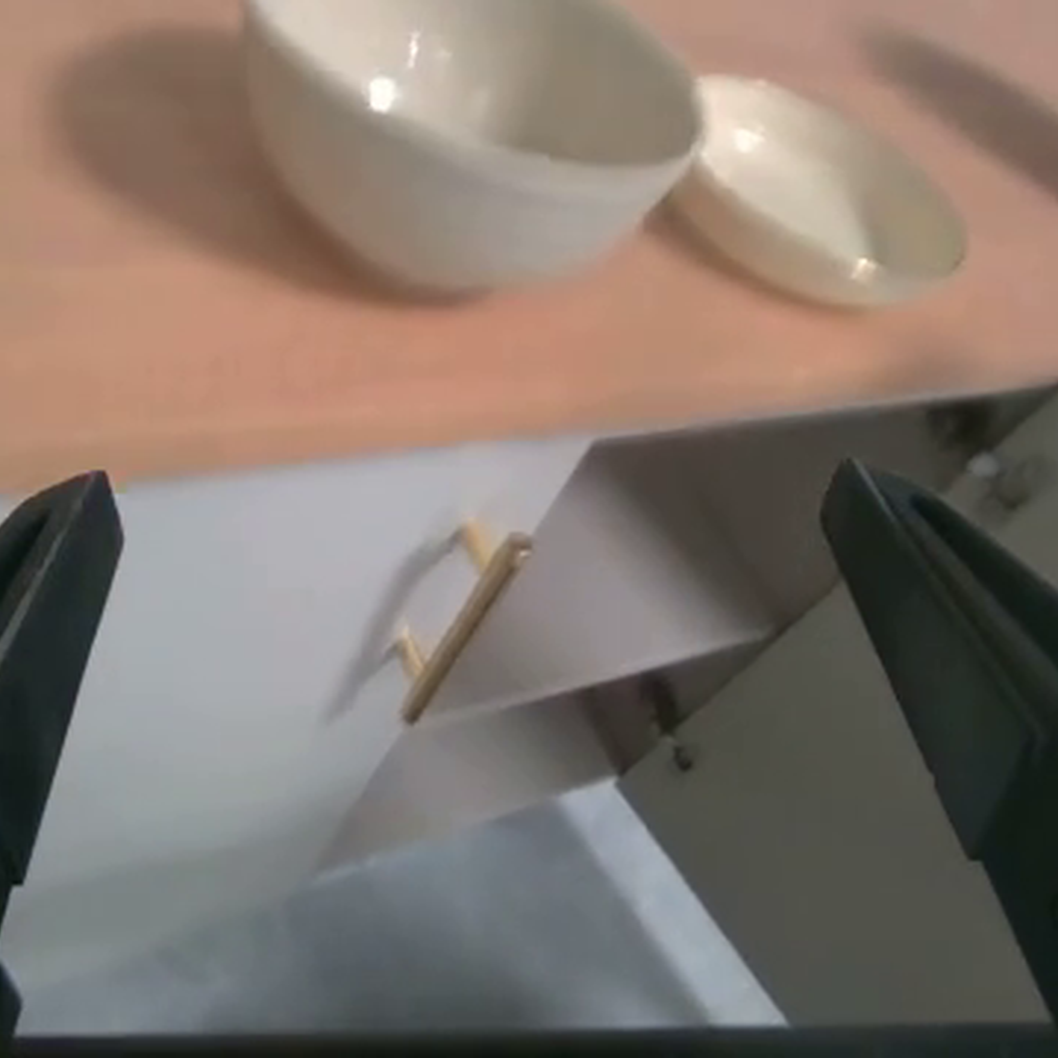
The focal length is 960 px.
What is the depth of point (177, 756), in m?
0.473
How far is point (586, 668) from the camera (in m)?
0.712
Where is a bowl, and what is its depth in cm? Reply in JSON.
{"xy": [451, 186], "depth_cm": 24.7}
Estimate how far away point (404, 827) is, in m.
0.911
